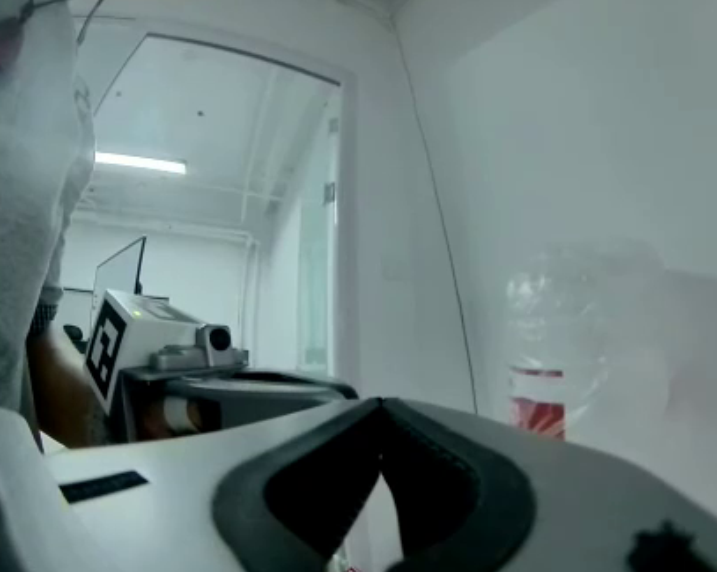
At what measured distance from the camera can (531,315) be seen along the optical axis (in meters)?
0.32

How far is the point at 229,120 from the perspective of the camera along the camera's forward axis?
2671mm

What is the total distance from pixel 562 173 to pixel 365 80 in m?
1.05

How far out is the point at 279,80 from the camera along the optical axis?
2.16 m

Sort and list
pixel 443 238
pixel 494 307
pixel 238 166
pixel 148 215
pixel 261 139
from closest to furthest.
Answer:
1. pixel 494 307
2. pixel 443 238
3. pixel 261 139
4. pixel 238 166
5. pixel 148 215

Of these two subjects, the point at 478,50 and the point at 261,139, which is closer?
the point at 478,50

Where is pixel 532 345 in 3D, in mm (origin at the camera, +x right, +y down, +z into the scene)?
(235, 85, 316)

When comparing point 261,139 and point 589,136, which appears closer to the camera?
point 589,136

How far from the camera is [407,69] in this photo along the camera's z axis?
41.87 inches

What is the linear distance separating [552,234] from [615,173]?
194 mm

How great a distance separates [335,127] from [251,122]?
2.39 metres

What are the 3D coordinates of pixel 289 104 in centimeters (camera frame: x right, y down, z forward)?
(-75.4, -188.3, 240.7)

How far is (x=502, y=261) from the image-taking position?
2.034ft

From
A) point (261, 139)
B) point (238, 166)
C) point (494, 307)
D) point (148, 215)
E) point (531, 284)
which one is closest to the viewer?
point (531, 284)

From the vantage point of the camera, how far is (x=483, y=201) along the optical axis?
2.232 feet

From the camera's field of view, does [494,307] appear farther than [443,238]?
No

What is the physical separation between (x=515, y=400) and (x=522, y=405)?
0.02 metres

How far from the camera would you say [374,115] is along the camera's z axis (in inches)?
40.87

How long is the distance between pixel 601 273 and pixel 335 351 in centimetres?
72.0

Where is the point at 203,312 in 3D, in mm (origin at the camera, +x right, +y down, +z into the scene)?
(-2545, 456, 4101)

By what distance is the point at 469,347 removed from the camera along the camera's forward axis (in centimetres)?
69.4

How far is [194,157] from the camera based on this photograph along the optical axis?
3.08 metres

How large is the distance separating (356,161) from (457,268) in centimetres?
57.6
